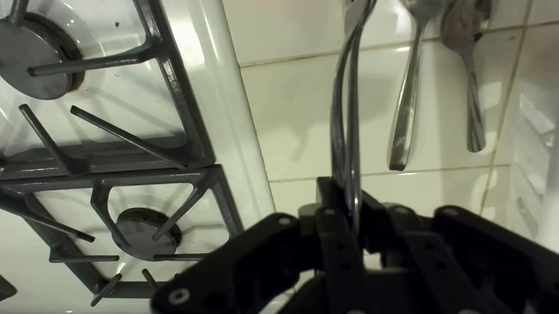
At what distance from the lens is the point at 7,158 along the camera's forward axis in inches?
13.85

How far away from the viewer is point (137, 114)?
0.32 meters

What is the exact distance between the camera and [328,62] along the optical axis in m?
0.24

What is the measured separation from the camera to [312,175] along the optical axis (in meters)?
0.30

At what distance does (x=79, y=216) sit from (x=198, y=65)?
28.6 centimetres

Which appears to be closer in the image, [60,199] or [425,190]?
[425,190]

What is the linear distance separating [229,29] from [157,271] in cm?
33.7

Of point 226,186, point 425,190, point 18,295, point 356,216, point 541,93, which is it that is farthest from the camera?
point 18,295

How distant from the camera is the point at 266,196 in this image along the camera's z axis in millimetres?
328

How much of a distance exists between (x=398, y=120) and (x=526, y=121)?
3.34 inches

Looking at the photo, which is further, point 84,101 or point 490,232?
point 84,101

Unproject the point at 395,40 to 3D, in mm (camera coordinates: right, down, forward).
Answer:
(79, -82, 222)

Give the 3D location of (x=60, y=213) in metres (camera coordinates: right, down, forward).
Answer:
(-0.282, 0.070, 0.408)

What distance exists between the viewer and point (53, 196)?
0.39 meters

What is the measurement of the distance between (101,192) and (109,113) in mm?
83

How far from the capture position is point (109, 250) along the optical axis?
426 millimetres

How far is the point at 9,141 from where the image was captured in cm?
35.2

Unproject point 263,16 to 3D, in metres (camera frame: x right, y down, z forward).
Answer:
(-0.013, -0.099, 0.222)

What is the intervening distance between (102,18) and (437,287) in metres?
0.30

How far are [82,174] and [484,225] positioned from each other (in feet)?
1.11

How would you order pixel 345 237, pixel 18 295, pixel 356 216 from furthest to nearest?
pixel 18 295 → pixel 356 216 → pixel 345 237

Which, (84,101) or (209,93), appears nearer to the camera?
(209,93)

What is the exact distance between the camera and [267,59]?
0.24 m
